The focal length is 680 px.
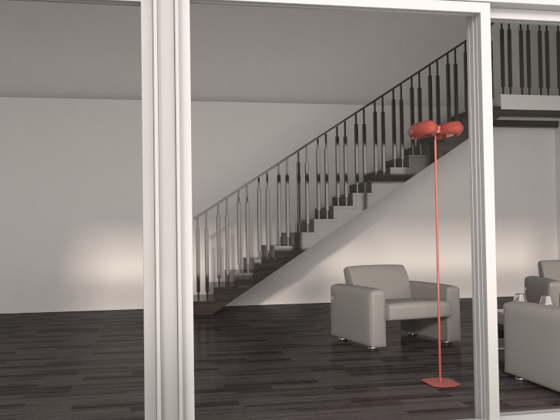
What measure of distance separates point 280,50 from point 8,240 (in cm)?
523

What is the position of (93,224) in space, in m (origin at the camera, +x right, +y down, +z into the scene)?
(-2.64, 0.21, 9.62)

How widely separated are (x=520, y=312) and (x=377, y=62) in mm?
7662

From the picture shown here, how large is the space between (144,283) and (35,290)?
684 centimetres

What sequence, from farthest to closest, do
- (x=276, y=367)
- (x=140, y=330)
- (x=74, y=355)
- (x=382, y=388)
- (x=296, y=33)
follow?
(x=296, y=33) > (x=140, y=330) > (x=74, y=355) > (x=276, y=367) > (x=382, y=388)

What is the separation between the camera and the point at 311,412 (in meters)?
3.97

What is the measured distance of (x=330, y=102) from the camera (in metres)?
11.4

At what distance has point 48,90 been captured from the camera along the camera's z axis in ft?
34.5

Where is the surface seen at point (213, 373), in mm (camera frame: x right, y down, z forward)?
(-500, 1231, 5124)

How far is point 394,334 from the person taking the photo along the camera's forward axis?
22.8ft

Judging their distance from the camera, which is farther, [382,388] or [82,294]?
[82,294]

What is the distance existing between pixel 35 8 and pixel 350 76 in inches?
203

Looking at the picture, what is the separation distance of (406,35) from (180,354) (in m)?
9.74

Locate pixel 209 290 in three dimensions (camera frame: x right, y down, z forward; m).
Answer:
(-0.99, 1.13, 9.48)

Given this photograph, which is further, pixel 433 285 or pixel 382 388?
pixel 433 285

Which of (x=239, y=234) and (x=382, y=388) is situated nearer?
(x=382, y=388)

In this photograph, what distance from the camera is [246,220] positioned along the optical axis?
9.07 m

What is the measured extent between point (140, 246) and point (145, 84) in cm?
672

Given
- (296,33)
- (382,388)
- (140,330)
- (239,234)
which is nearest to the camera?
(382,388)

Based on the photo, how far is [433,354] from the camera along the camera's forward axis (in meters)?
5.83

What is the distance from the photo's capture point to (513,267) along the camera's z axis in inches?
429

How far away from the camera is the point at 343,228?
1036cm

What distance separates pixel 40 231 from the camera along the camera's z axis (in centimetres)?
948
